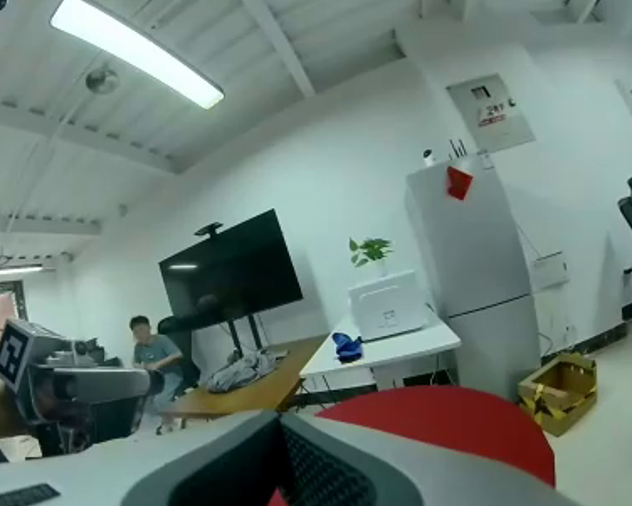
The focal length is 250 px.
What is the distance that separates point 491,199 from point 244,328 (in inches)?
81.99

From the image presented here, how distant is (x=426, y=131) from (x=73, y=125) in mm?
2782

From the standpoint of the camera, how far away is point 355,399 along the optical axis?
26.29 inches

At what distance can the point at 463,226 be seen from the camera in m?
1.289

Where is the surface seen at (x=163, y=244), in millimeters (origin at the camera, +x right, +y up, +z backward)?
(-1714, 129, -2586)

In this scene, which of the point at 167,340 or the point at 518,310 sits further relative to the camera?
the point at 167,340

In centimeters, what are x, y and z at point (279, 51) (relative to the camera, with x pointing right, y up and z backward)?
(-21.6, 142.6, -155.9)

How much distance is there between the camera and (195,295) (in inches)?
76.16

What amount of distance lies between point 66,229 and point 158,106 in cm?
238.4

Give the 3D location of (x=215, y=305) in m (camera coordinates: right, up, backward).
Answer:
(-0.793, -0.407, -1.884)

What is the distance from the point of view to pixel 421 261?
184.0cm

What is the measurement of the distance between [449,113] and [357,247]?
4.106 ft

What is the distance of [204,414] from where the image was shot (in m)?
0.758

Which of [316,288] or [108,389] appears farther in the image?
[316,288]

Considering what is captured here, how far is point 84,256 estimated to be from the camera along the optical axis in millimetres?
3153

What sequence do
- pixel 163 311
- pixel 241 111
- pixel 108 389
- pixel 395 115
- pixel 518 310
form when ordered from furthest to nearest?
pixel 163 311, pixel 241 111, pixel 395 115, pixel 518 310, pixel 108 389

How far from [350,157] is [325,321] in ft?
4.407

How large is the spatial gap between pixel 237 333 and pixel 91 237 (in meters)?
2.990

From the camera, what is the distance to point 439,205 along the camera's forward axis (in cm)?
132.3

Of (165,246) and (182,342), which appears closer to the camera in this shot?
(182,342)

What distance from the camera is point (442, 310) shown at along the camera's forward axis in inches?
53.76

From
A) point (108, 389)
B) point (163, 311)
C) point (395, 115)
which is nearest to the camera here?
point (108, 389)

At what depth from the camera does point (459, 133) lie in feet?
5.276
